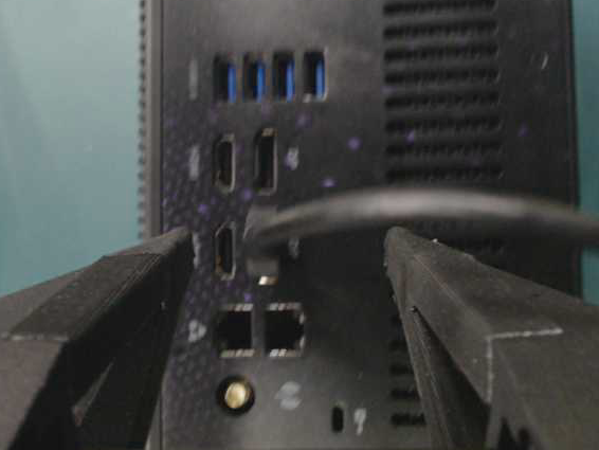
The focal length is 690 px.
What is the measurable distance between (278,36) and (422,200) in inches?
4.10

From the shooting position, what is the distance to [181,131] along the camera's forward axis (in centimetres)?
19.1

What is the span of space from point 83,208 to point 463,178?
0.877 ft

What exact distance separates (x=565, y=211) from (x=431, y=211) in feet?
0.06

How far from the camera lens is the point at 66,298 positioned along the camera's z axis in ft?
0.33

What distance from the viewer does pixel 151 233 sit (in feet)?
0.62

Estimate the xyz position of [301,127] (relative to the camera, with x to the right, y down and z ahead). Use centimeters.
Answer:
(0.0, -2.6, 18.6)

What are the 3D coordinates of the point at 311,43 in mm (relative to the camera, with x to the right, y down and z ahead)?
(3, -49, 187)

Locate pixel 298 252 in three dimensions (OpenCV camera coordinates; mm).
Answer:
(0, 7, 184)

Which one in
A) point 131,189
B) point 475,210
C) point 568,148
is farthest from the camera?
point 131,189

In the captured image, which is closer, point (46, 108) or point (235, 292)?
point (235, 292)

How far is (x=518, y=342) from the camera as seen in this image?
8.5 centimetres

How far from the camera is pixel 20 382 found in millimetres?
75

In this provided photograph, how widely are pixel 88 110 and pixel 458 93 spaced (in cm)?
27.0

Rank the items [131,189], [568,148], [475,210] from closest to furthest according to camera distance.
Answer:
[475,210] → [568,148] → [131,189]

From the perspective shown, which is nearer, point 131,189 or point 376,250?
point 376,250

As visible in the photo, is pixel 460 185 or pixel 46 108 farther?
pixel 46 108

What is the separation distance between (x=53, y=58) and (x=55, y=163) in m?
0.06

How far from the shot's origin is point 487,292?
0.10 meters

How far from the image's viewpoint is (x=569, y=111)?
0.18 meters

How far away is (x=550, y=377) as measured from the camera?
0.256 ft

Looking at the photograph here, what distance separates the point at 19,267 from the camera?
394mm
